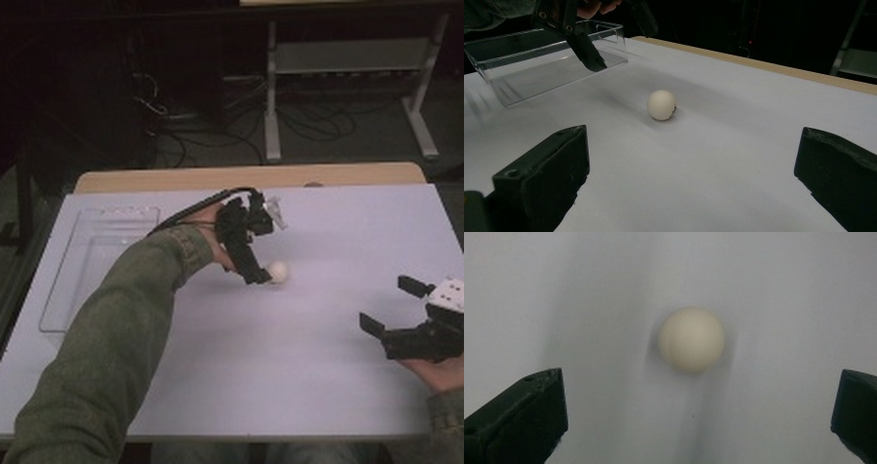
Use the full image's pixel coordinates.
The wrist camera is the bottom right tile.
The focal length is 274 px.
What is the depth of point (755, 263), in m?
0.192
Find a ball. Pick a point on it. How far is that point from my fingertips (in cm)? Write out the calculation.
Where the fingertips would meet: at (697, 378), depth ≈ 11.4 cm
Ball: at (691, 340), depth ≈ 15.3 cm
Ahead = object depth − fingertip depth = 15.3 − 11.4 = 3.9 cm
Right of the fingertips ≈ 0.0 cm
Down from the fingertips ≈ -1.8 cm
Total distance = √(ahead² + right² + down²) = √(3.9² + 0.0² + (-1.8)²) = 4.3 cm
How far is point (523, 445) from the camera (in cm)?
6.5
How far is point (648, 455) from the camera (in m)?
0.188
